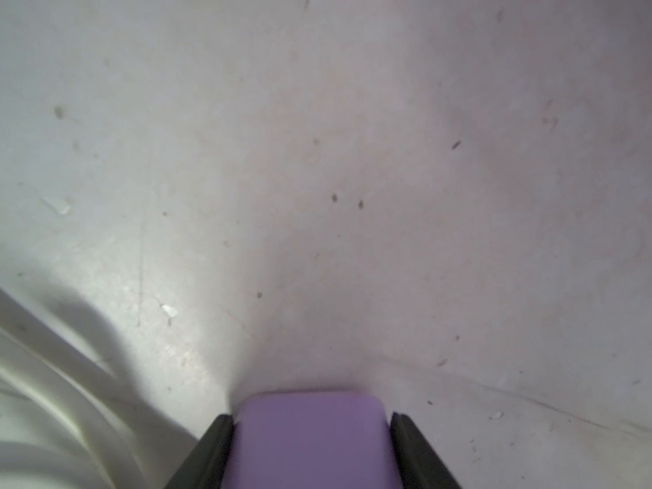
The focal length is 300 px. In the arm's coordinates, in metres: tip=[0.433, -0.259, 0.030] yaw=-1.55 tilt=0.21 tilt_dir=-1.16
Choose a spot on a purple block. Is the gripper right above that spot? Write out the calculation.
Purple block: at (311, 474)
Going straight down, the gripper lands at: (316, 431)
Gap right in the image ≈ -0.005 m
Gap up in the image ≈ 0.008 m (measured in the arm's xy plane; from this camera angle, the point appears below the landing spot)
Image right, in the arm's axes = (cos(yaw), sin(yaw)) = (cos(-1.55), sin(-1.55)) = (0.021, -1.000)
Image up, in the arm's axes = (-sin(yaw), cos(yaw)) = (1.000, 0.021)
Move = gap right × image right + gap up × image up = -0.005 × (0.021, -1.000) + 0.008 × (1.000, 0.021) = (0.008, 0.005) m
Goal = tip + move = (0.433, -0.259) + (0.008, 0.005) = (0.441, -0.254) m
Distance to move = √(0.008² + 0.005²) = 0.009 m
Lined up (within 0.02 m)? 0.009 < 0.02, so yes
